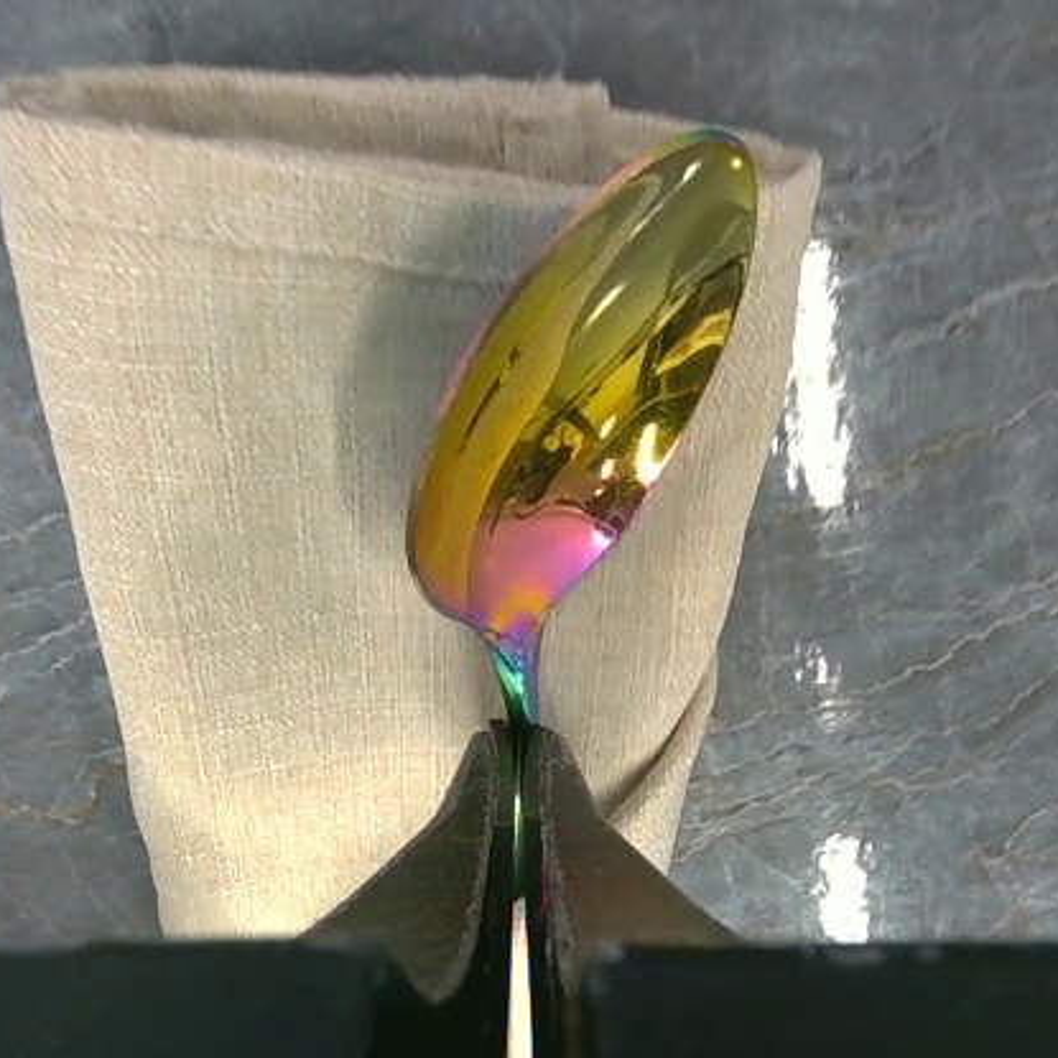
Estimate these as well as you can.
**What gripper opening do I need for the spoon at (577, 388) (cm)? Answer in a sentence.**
I'd estimate 2.7 centimetres.

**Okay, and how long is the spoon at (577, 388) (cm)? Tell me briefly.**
around 6.2 centimetres

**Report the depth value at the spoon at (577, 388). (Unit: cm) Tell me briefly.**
Looks like 11.2 centimetres.

